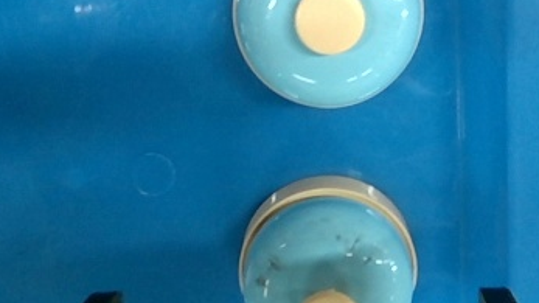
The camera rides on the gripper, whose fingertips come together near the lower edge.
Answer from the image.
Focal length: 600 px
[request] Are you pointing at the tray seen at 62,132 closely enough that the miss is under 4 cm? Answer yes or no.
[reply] no
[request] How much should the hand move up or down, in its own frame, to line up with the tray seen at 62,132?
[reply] up 35 mm
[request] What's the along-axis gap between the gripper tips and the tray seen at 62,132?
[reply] around 59 mm
